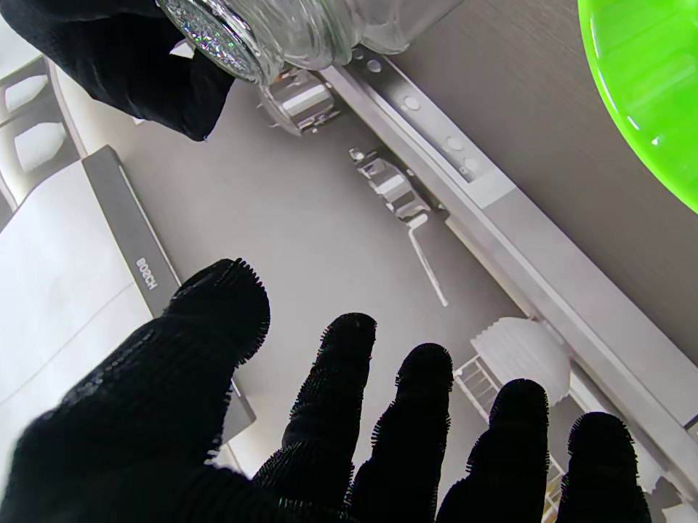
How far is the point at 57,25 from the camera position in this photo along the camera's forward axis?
0.757 feet

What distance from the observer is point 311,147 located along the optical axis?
597 millimetres

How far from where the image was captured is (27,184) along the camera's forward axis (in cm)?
66.0

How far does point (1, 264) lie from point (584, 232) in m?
0.816

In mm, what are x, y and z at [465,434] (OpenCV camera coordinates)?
(127, 187, 415)

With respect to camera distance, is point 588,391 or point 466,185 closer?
point 588,391

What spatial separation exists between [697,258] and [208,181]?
584 millimetres

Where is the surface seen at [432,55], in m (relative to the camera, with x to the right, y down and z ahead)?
(0.100, -0.243, 0.473)

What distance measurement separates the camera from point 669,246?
30.1cm

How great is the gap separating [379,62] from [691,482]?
0.662 metres

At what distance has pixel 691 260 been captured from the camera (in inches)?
11.31

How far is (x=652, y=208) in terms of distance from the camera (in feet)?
0.951

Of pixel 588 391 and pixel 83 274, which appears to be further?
pixel 83 274

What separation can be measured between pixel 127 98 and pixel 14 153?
24.01 inches

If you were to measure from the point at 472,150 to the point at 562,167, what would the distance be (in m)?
0.177

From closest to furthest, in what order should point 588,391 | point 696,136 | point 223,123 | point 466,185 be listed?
point 696,136 < point 588,391 < point 466,185 < point 223,123

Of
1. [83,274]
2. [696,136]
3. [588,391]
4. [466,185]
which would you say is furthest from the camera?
[83,274]

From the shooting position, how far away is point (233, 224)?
0.571m

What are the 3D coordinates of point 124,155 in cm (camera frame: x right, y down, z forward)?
(-34.6, -16.4, 65.0)

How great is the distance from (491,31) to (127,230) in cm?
51.7

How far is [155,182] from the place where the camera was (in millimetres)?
622

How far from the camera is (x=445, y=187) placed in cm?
52.5

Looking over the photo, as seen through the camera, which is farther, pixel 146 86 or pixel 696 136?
pixel 146 86
